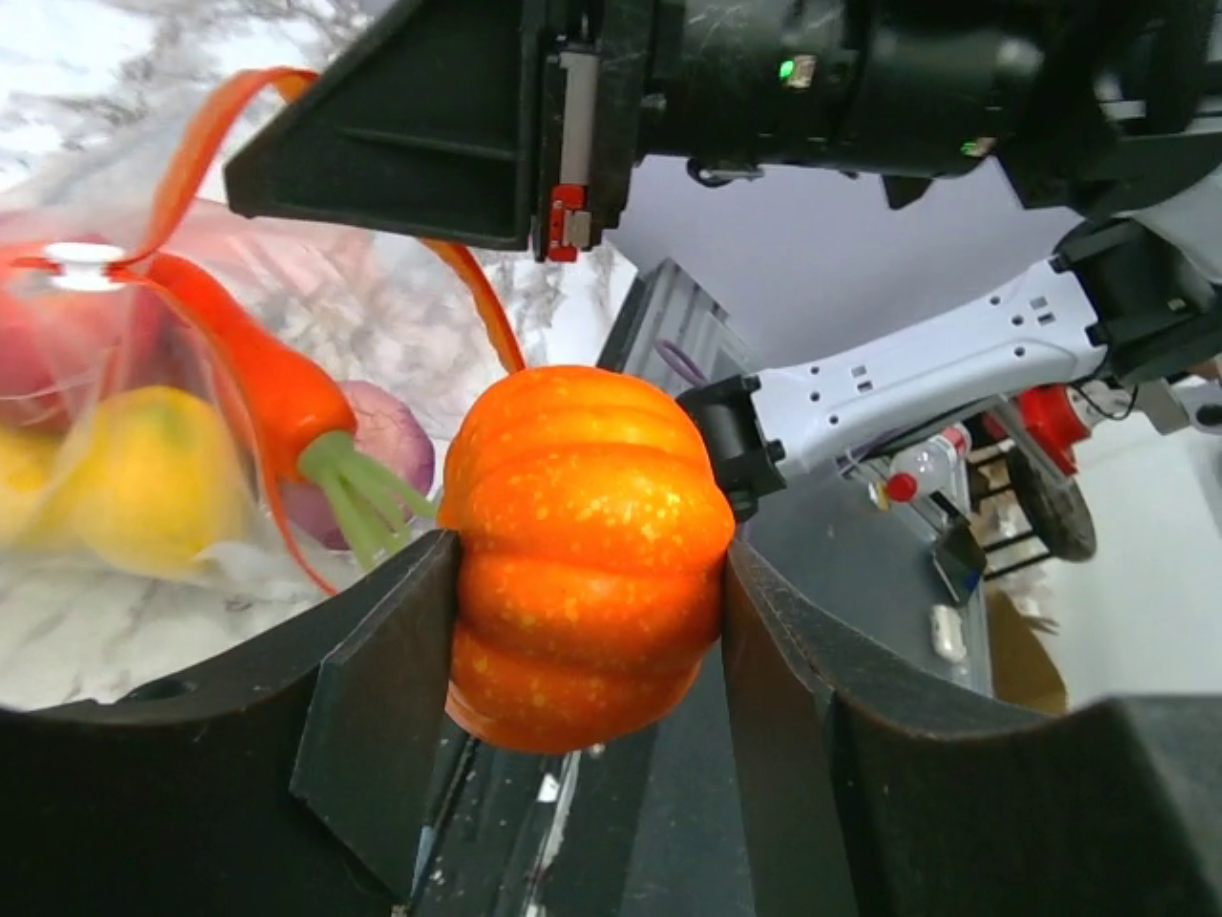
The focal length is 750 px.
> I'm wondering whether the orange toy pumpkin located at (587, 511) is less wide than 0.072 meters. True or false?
True
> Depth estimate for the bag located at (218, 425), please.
About 0.276 meters
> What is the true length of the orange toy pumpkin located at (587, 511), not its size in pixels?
About 0.075 meters
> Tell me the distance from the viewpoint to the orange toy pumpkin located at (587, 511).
About 0.128 meters
